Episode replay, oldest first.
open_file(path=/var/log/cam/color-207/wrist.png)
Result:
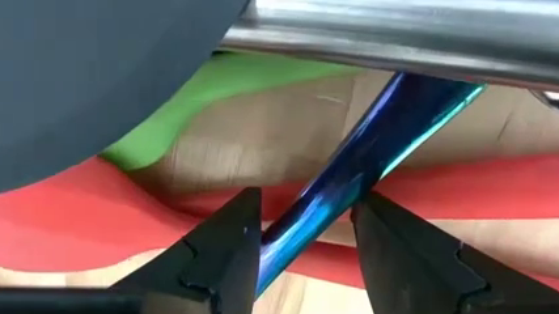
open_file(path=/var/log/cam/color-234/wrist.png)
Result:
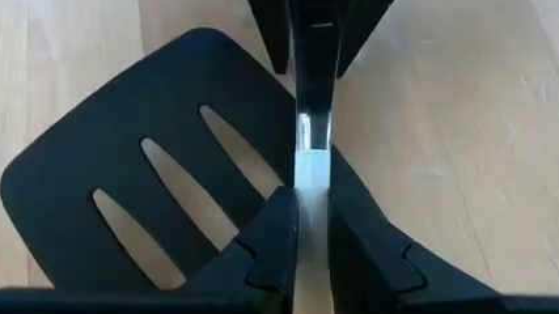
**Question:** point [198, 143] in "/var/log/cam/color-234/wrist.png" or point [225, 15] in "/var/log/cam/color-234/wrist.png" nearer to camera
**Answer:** point [198, 143] in "/var/log/cam/color-234/wrist.png"

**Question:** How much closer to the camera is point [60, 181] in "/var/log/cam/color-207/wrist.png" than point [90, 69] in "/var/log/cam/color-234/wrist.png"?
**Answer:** 43 mm

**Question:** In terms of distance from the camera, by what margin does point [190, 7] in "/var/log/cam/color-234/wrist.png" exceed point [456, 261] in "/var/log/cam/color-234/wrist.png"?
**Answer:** 32 mm

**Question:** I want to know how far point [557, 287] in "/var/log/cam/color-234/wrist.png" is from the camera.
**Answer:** 124 mm

